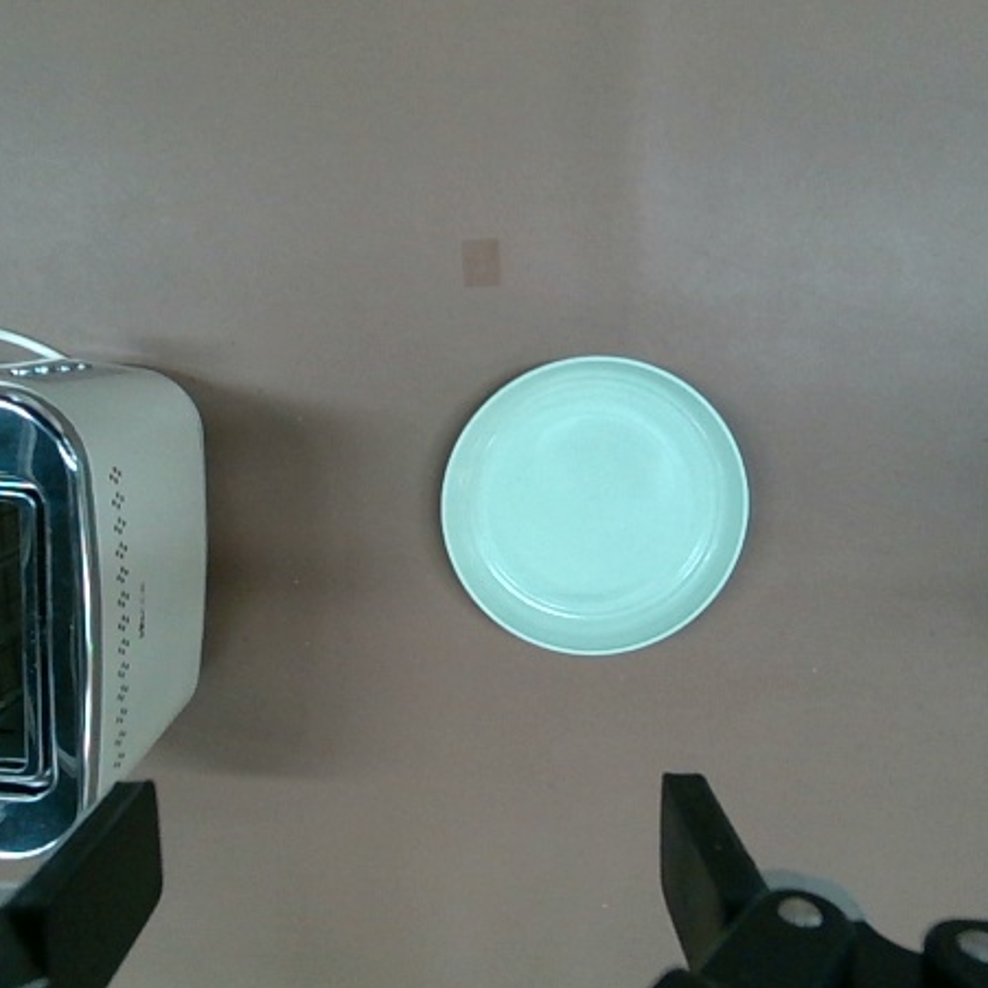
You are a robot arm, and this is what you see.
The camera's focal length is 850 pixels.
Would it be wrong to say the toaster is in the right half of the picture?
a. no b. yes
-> b
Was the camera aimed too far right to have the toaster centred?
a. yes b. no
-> a
